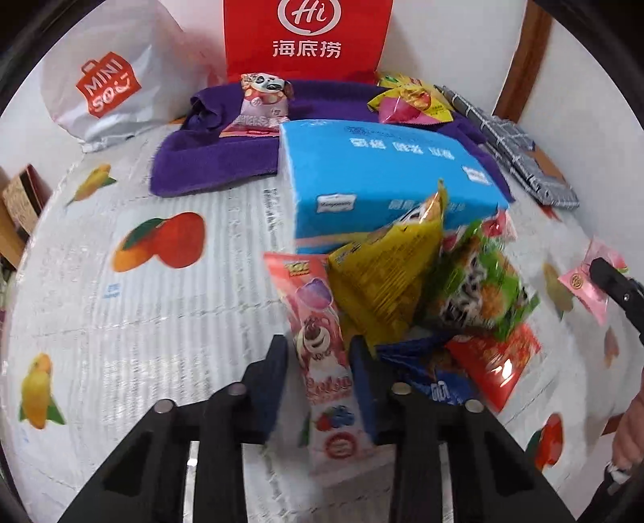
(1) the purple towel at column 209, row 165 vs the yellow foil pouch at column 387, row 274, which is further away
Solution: The purple towel is the more distant one.
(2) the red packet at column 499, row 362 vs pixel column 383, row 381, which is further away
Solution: The red packet at column 499, row 362 is the more distant one.
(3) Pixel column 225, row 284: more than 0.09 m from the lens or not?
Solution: yes
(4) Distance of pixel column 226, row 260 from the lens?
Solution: Depth: 15.1 cm.
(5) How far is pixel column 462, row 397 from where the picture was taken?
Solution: It's roughly 9.7 cm from the lens.
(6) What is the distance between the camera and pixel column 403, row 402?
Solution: Roughly 6.8 cm from the viewpoint.
